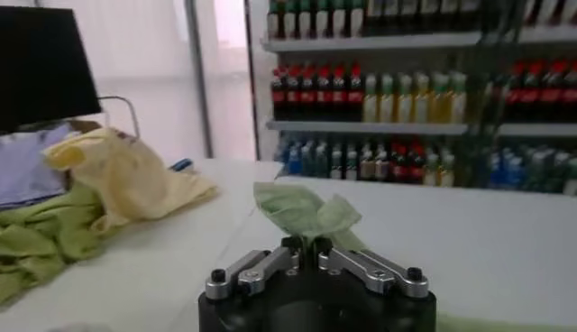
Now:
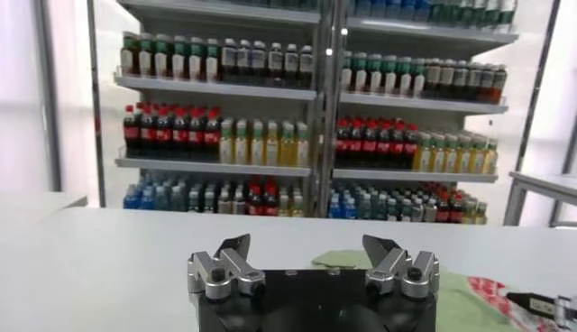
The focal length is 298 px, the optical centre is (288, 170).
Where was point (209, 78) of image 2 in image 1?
[354, 33]
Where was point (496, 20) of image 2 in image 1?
out of view
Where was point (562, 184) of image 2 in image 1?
out of view
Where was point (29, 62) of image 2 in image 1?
[182, 38]
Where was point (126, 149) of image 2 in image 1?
[273, 112]
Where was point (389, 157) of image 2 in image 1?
[573, 108]
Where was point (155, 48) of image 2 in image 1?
[299, 7]
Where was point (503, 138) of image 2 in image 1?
out of view
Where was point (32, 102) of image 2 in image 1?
[187, 73]
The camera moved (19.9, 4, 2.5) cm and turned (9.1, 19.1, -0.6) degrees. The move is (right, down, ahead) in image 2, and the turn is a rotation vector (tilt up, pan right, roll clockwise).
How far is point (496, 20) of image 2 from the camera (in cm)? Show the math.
Match in image 1: out of view, so can't triangulate
Estimated depth: about 143.8 cm
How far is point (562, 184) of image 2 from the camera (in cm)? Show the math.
Match in image 1: out of view, so can't triangulate
Estimated depth: about 115.4 cm
